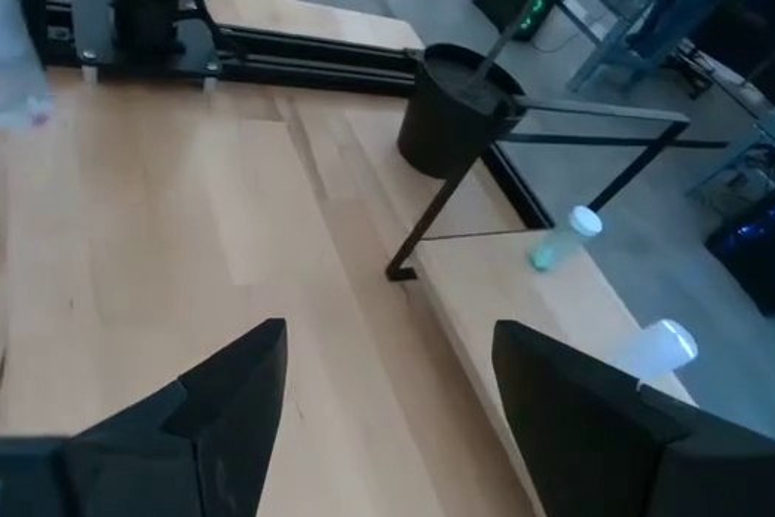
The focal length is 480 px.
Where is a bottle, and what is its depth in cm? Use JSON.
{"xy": [561, 244], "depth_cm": 39.8}
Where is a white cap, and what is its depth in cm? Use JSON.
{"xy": [585, 222], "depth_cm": 37.9}
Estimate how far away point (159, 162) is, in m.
0.403
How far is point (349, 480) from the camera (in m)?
0.303
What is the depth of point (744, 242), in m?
2.330
